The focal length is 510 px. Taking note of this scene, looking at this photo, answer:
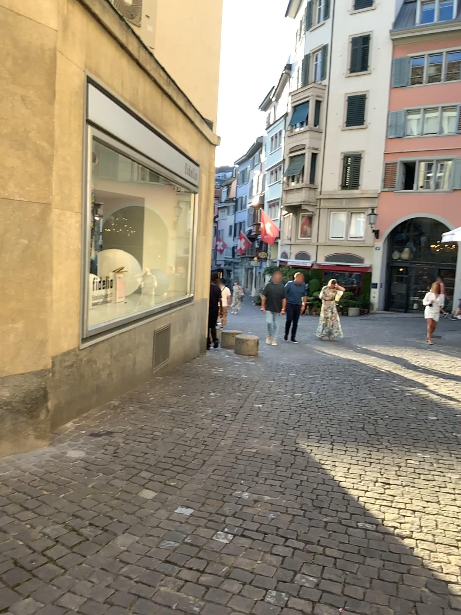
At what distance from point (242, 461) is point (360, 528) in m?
1.21

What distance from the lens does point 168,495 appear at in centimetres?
326

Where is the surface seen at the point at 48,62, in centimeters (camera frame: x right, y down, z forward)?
(-126, -165, 356)

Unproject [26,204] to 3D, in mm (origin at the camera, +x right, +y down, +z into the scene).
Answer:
(-1368, -650, 3465)

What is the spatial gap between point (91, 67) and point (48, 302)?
86.2 inches

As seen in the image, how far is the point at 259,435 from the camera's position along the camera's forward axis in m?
4.70

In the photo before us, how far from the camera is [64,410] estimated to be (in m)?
4.39

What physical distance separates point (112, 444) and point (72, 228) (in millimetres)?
1801

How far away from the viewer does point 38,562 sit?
2375mm

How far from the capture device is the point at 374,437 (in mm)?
4805

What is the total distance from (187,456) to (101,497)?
1.00 meters

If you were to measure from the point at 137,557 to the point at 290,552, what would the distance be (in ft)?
2.57

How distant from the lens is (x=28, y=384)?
363cm

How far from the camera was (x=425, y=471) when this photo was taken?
158 inches

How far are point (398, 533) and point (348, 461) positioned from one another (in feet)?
3.89

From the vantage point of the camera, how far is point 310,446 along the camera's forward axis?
4453mm

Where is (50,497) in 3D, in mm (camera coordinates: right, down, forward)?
(-1051, 1153, 3020)

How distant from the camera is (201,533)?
9.18 ft
